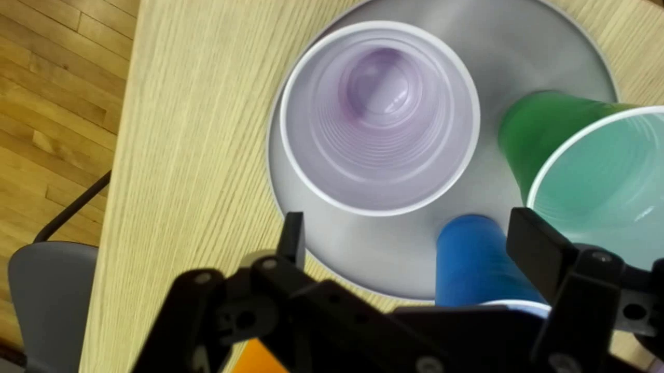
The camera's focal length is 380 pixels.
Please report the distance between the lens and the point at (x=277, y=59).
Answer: 29.4 centimeters or so.
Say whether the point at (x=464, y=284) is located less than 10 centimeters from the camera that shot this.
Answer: no
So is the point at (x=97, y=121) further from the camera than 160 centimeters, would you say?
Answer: no
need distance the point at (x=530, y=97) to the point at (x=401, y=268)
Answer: About 17.9 centimeters apart.
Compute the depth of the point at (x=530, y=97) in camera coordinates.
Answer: Depth: 27.1 centimeters.
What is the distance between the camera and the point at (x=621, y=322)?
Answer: Its depth is about 11.5 centimeters.
